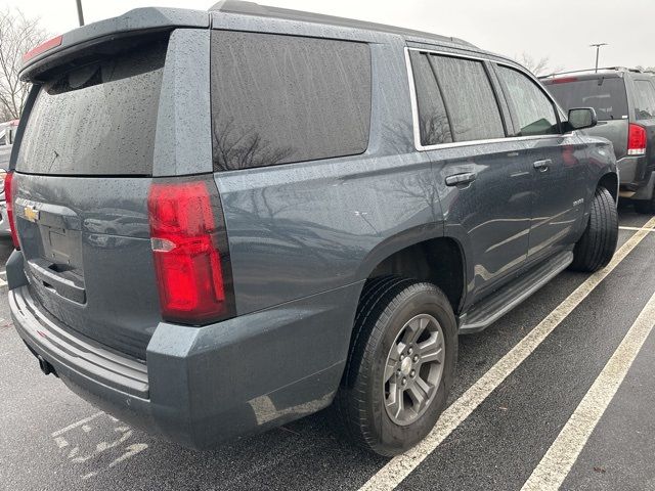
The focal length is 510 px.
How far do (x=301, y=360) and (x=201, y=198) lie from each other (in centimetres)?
70

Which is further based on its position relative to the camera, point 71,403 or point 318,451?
point 71,403

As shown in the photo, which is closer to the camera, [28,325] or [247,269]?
[247,269]

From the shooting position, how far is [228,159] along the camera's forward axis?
1691 mm

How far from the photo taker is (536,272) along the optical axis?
3.75m

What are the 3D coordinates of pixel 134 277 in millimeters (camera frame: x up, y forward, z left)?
(-112, 1777, 669)

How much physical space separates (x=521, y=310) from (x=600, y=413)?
4.95 feet

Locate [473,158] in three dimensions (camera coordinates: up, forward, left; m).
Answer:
(0.46, 2.70, -0.77)

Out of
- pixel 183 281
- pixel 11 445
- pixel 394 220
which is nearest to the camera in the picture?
pixel 183 281

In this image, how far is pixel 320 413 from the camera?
273cm

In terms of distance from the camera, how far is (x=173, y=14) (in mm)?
1648

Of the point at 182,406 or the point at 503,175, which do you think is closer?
the point at 182,406

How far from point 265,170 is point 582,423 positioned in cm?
204

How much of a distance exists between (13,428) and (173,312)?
5.90 ft

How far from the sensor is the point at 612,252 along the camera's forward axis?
15.4ft

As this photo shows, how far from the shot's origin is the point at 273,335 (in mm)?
1770

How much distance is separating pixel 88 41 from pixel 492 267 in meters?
2.30

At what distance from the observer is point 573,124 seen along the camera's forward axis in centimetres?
396

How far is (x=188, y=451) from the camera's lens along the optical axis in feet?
8.27

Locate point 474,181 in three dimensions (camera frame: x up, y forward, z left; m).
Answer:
(0.33, 2.67, -0.76)

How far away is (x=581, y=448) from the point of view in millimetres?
2381

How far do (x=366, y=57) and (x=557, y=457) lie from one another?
78.4 inches

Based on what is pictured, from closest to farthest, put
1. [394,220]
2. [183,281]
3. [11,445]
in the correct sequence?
[183,281]
[394,220]
[11,445]
